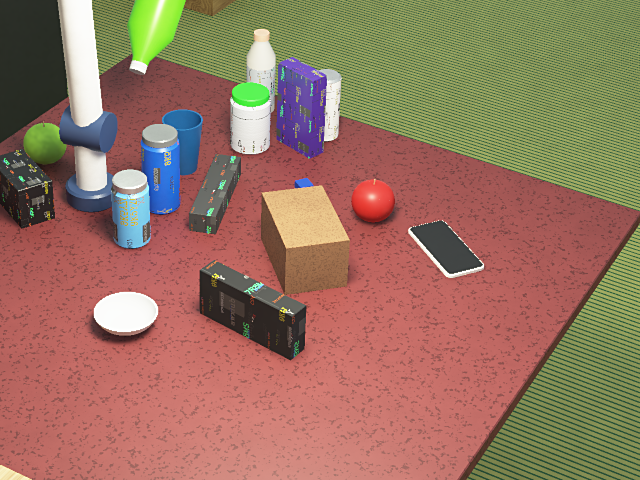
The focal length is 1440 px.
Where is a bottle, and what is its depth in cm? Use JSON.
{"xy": [262, 63], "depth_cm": 276.7}
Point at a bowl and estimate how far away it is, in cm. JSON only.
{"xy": [126, 313], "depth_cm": 230.3}
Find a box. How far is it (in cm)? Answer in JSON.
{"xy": [252, 309], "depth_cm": 223.0}
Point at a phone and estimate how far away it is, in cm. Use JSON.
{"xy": [446, 249], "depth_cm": 247.4}
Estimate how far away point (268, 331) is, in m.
2.23
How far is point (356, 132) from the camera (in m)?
2.79
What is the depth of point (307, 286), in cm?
236.7
